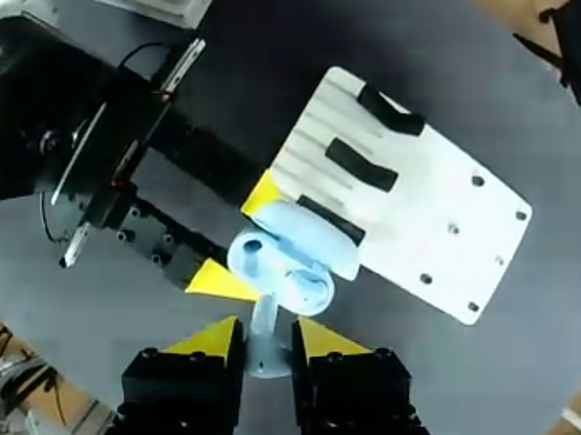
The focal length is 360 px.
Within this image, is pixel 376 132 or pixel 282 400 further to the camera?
pixel 282 400

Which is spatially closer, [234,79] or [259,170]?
[259,170]

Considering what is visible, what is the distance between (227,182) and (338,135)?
0.21 m

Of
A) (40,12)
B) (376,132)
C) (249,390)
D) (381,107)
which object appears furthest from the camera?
(249,390)

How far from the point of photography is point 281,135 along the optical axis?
0.34 metres

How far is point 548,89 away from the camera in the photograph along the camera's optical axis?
13.99 inches

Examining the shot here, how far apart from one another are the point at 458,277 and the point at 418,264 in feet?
0.18

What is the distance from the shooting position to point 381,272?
355 mm

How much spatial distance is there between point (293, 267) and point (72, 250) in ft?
0.37

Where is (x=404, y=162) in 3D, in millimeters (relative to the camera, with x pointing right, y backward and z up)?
(116, -343, 55)

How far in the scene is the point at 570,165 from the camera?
0.37 m

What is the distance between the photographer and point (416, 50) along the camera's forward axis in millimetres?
340

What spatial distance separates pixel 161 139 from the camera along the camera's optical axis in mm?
146

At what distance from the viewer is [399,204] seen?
1.140 feet

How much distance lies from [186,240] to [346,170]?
20.2cm

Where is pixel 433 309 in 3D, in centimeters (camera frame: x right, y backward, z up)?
(16.3, -37.2, -10.6)

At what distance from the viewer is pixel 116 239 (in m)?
0.34
